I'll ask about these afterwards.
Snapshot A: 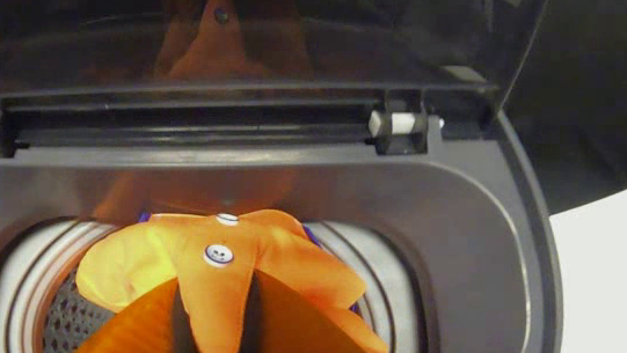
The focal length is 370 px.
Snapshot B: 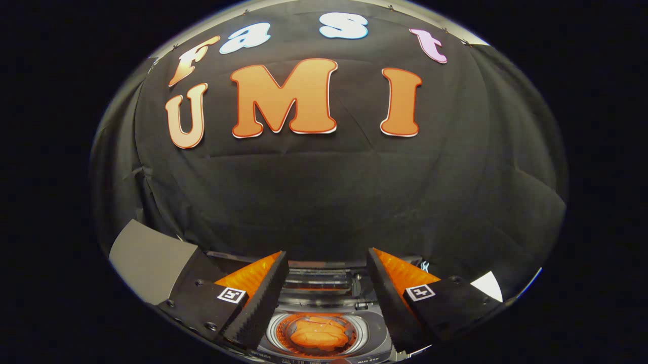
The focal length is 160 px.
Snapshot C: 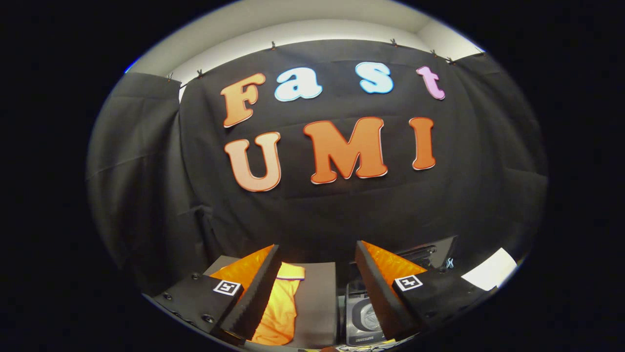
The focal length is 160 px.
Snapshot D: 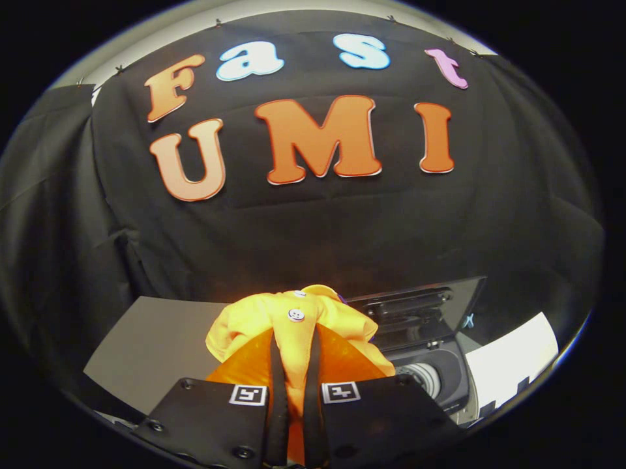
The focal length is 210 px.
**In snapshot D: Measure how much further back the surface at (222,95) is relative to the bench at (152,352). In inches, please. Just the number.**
9.5

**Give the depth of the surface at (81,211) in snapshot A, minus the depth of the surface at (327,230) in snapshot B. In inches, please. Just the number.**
-20.5

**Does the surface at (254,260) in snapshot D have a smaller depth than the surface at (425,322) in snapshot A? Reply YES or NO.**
NO.

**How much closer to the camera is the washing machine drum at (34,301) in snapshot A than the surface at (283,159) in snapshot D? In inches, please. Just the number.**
17.0

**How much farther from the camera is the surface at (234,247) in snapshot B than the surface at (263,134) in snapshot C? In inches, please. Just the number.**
4.3

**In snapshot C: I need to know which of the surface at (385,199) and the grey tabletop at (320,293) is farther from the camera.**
surface at (385,199)

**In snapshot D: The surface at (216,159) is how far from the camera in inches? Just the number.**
23.4

